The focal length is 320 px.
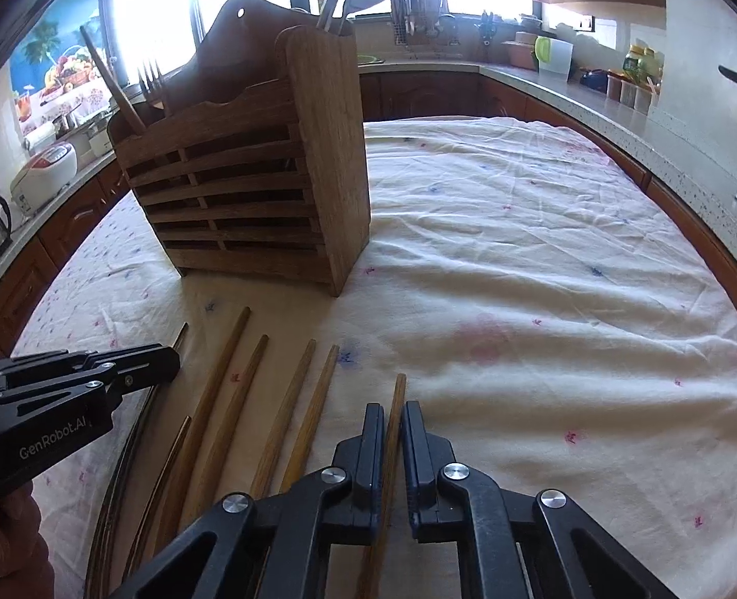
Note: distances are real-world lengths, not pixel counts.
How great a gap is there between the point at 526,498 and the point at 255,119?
0.528 ft

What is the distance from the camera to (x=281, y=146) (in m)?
0.120

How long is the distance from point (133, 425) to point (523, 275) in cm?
23.7

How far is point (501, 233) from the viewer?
201 mm

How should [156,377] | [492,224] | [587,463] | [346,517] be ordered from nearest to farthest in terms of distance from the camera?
1. [346,517]
2. [587,463]
3. [156,377]
4. [492,224]

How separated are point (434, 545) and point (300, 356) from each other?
0.104 m

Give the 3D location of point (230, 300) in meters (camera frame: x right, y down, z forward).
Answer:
(-0.086, -0.001, 0.186)

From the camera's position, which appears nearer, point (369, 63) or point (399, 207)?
point (399, 207)

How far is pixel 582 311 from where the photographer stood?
0.147 m

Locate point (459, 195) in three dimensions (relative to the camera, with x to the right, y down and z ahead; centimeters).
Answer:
(7.2, -8.6, 24.2)

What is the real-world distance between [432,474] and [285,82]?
0.139m

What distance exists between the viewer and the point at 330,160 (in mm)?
139

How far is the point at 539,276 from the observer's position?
169 millimetres

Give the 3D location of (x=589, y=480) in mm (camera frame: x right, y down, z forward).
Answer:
(88, 71, 89)

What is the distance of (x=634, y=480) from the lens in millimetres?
82

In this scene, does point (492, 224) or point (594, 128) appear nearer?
point (492, 224)

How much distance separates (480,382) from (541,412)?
3.1cm

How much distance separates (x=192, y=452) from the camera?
0.118 meters

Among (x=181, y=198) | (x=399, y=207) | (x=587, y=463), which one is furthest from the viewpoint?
(x=399, y=207)

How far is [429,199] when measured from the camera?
240mm

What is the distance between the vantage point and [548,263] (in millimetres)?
176

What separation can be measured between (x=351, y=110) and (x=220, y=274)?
0.451ft

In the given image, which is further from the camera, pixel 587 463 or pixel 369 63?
pixel 369 63
